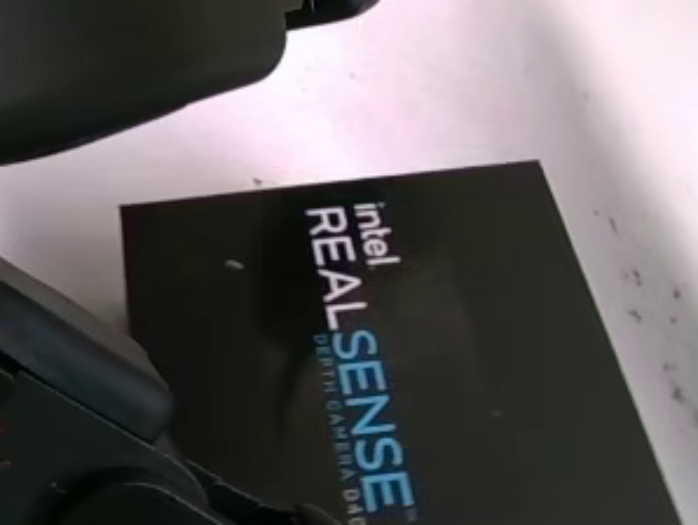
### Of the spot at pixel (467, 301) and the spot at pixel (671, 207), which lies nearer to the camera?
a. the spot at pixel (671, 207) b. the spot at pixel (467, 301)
b.

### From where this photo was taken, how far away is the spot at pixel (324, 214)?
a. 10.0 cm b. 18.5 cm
b.

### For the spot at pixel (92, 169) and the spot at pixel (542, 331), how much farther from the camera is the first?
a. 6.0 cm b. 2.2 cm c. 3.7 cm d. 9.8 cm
a.

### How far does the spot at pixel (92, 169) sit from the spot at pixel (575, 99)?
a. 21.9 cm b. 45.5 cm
a.

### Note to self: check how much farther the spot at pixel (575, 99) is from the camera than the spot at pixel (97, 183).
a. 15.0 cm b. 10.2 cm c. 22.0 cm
a.

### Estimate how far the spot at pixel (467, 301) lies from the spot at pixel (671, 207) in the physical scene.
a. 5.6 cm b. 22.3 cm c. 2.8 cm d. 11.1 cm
b.

